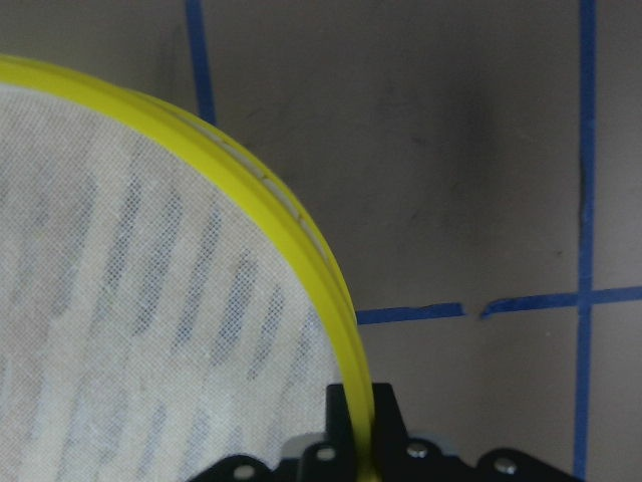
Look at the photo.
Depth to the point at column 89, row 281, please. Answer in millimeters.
154mm
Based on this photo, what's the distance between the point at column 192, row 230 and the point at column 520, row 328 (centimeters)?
25cm
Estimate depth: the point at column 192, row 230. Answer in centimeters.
15cm
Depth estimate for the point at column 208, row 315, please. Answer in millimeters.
155mm
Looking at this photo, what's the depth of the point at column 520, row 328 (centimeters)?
32cm
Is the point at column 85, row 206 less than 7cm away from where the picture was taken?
No
